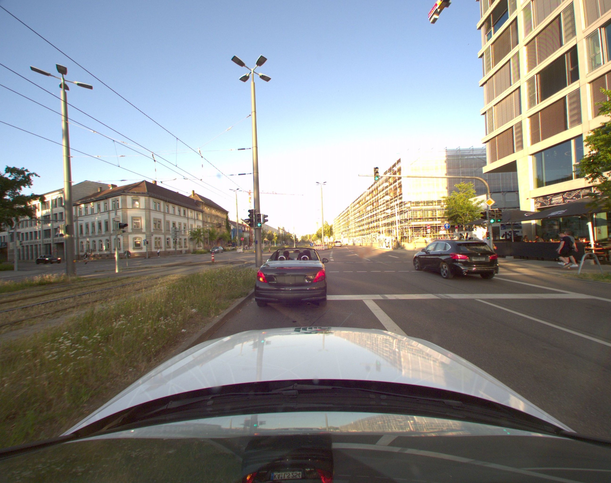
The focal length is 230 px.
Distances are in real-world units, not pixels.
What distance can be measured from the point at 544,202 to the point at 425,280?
60.6 feet

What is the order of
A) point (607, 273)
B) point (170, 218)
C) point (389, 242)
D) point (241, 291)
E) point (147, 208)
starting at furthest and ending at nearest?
point (170, 218) > point (147, 208) > point (389, 242) > point (607, 273) > point (241, 291)

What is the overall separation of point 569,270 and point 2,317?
63.0ft

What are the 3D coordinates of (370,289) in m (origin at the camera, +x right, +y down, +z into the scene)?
(1.89, 1.52, 7.07)

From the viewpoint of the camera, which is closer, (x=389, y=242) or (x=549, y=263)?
(x=549, y=263)

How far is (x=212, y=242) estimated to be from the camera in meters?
74.3

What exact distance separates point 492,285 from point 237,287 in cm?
826

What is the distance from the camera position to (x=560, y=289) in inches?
270

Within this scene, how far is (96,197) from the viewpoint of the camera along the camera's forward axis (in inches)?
1969

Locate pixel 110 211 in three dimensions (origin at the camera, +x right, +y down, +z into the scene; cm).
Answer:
(-3834, -548, 4400)

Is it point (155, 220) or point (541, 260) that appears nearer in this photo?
point (541, 260)

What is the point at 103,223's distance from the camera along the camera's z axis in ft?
150

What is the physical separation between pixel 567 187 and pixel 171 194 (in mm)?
67794

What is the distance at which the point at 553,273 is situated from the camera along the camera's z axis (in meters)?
9.77

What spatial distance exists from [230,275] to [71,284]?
7.53m

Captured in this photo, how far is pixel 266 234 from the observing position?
57.9 meters

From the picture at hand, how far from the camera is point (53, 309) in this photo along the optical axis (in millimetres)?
5653

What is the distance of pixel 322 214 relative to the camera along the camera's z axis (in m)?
42.5

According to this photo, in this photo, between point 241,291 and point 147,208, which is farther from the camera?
point 147,208

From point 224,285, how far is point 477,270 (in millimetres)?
8431

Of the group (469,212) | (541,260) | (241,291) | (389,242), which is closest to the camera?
(241,291)

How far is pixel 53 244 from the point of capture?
2155 inches

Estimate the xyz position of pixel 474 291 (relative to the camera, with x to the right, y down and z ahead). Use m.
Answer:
(4.92, 1.51, 6.85)
